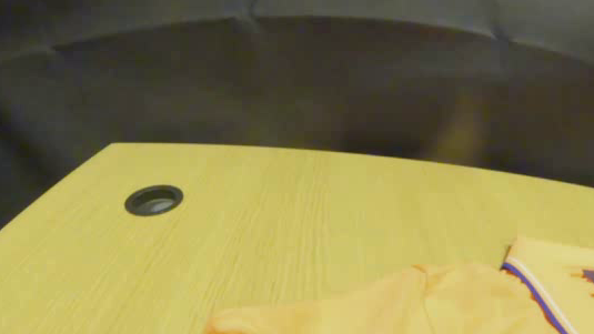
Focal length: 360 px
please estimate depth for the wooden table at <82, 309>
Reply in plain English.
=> Depth: 17.9 cm.
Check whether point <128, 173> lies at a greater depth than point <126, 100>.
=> no
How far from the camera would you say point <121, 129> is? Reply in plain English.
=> Around 51.1 cm.
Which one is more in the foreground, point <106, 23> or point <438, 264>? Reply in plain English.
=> That's point <438, 264>.
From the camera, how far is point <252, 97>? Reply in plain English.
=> Roughly 47.3 cm from the viewpoint.
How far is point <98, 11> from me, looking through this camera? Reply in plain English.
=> It's about 44.1 cm away.
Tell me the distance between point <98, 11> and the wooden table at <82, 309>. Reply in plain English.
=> It's about 49.4 cm.
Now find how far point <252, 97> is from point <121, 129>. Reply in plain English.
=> About 22.0 cm, straight-line.
